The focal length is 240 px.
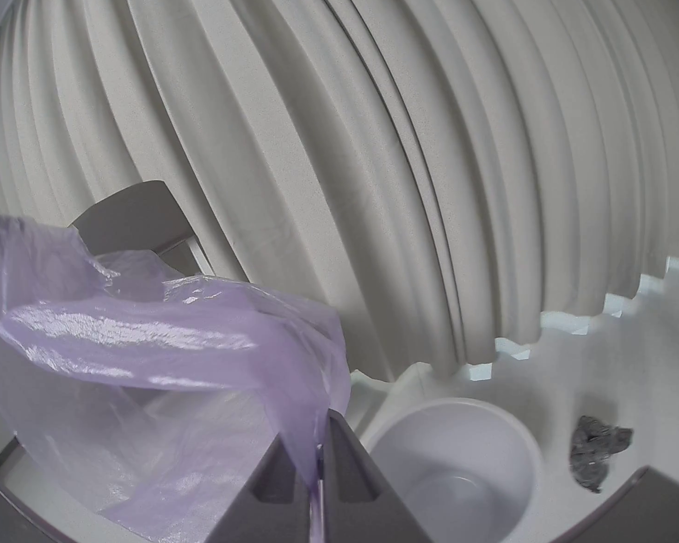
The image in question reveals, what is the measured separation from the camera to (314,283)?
2.029 feet

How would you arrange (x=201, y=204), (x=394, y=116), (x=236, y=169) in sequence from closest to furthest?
(x=394, y=116)
(x=236, y=169)
(x=201, y=204)

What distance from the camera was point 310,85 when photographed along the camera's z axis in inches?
17.02

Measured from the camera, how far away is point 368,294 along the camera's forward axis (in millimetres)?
548

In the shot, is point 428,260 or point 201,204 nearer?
point 428,260

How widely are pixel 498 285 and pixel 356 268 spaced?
0.37m

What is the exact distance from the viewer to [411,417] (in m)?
0.31

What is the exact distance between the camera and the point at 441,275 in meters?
0.50

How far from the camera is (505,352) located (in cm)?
59.2

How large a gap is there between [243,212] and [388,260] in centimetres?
35.4

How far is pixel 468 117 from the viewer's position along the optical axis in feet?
1.36

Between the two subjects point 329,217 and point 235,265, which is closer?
point 329,217

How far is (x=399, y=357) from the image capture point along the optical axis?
2.083 feet

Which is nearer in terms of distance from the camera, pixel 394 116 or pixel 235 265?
pixel 394 116

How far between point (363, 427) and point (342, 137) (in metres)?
0.70

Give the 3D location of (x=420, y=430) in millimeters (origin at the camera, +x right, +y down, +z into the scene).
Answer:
(131, 242, 317)

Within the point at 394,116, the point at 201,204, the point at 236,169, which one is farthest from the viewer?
the point at 201,204

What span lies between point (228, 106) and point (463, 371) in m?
0.91

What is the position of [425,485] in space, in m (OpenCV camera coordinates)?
(0.183, 0.413, 0.354)

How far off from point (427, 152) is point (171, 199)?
63.1 cm

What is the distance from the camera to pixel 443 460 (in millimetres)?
349

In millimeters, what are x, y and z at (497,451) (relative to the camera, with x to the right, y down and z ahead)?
(243, 258, 262)

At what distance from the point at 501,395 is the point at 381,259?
17.78 inches
